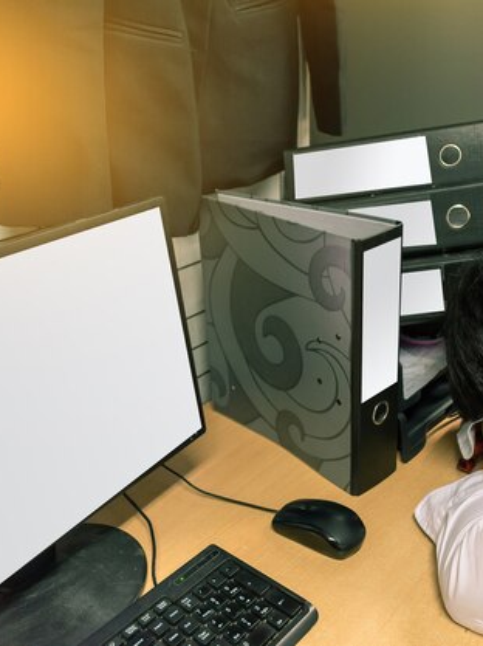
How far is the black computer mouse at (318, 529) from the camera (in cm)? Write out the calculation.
Edge pixels: (277, 510), (360, 548)
Real size: about 11.6 cm
Size in the image = sqrt((360 - 277)^2 + (548 - 510)^2) = 91 px
Focal length: about 650 px
Depth = focal length * real size / size in the image = 650 * 11.6 / 91 = 82.9 cm
